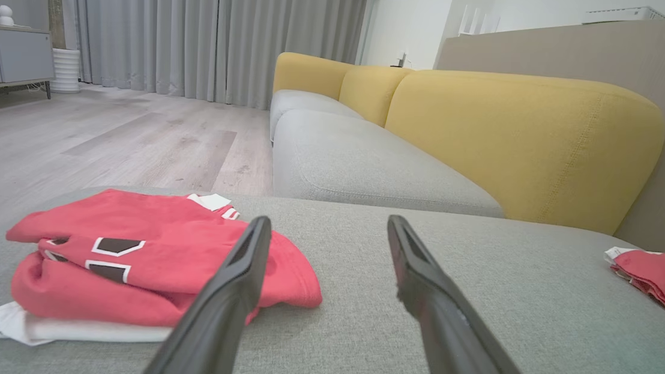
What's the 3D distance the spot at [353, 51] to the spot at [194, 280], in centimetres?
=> 384.3 centimetres.
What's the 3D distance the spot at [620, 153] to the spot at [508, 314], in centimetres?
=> 68.1 centimetres.
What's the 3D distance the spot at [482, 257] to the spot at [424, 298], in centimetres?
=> 33.5 centimetres.
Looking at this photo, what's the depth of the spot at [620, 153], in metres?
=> 0.674 metres.
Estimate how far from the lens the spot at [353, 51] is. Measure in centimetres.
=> 362.4 centimetres.
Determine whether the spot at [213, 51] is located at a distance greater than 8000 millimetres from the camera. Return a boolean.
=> False
